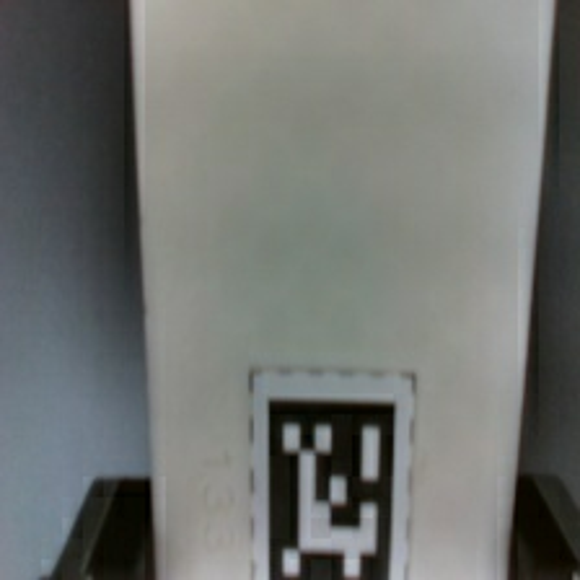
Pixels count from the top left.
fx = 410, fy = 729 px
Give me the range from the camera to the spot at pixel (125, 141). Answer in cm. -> 9.3 cm
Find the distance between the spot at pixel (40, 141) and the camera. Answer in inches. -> 3.7 in
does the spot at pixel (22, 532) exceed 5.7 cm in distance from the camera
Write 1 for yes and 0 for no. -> 1
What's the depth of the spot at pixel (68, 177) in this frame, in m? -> 0.094 m
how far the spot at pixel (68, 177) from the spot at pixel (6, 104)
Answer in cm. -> 1.6 cm
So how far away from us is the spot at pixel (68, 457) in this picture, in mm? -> 101 mm
